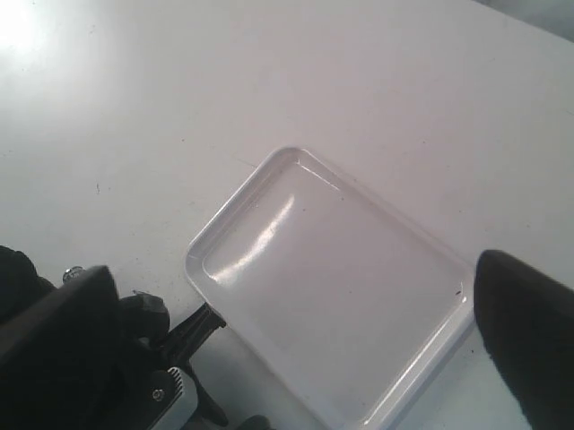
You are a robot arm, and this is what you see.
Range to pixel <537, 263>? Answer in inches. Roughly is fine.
It's about 16 in away.
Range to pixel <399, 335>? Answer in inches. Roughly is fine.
It's about 16 in away.
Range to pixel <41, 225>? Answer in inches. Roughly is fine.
It's about 22 in away.
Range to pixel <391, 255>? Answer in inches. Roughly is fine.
It's about 18 in away.
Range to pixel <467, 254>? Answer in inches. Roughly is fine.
It's about 17 in away.
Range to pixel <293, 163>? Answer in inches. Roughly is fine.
It's about 20 in away.
